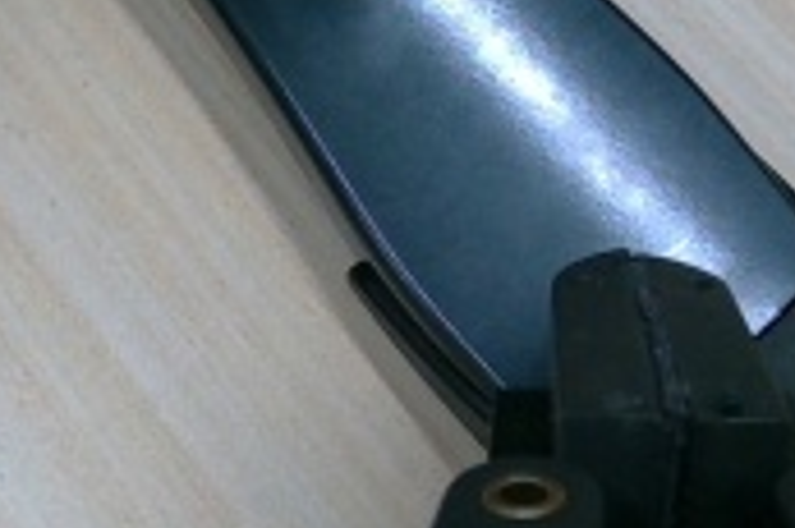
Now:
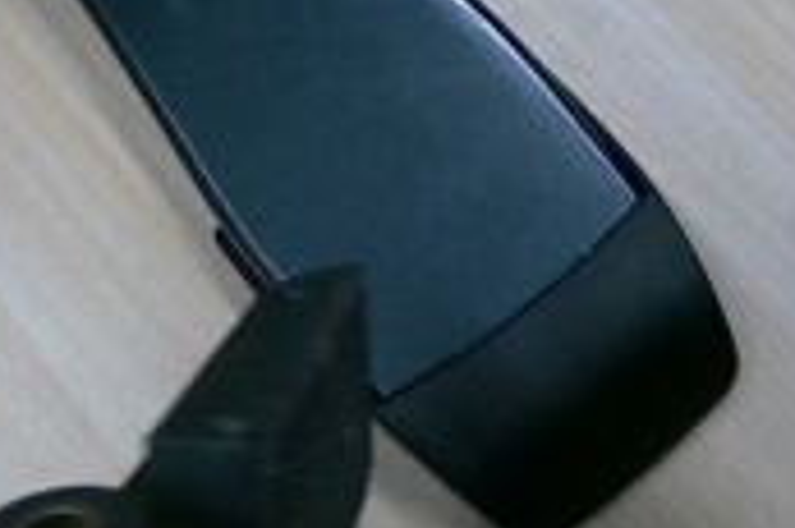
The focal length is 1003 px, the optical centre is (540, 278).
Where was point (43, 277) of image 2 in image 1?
[144, 298]
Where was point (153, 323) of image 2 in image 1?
[270, 358]
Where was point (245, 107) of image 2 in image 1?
[402, 126]
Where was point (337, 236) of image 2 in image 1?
[506, 274]
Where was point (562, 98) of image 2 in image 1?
[744, 144]
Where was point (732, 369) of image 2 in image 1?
out of view
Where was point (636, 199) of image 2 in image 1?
out of view
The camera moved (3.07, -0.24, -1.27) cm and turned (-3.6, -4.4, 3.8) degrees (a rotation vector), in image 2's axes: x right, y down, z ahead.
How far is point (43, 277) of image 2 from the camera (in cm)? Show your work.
Match in image 1: (144, 298)
Lens distortion: small
Without the rotation = (144, 298) rotated by (3.6, 4.4, -3.8) degrees = (231, 258)
Disparity in x = 231 − 43 = 188 px
Pixels from centre = 231 − 540 = -309 px
Depth = (focal length × move right − pixels from centre × move ahead) ÷ disparity = (1003 × 3.07 − (-309) × (-1.27)) ÷ 188 = (3079.21 − 392.43) ÷ 188 = 2686.78 ÷ 188 = 14.3 cm
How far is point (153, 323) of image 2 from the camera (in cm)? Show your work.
Match in image 1: (270, 358)
Lens distortion: small
Without the rotation = (270, 358) rotated by (3.6, 4.4, -3.8) degrees = (356, 309)
Disparity in x = 356 − 153 = 203 px
Pixels from centre = 356 − 540 = -184 px
Depth = (focal length × move right − pixels from centre × move ahead) ÷ disparity = (1003 × 3.07 − (-184) × (-1.27)) ÷ 203 = (3079.21 − 233.68) ÷ 203 = 2845.53 ÷ 203 = 14.0 cm
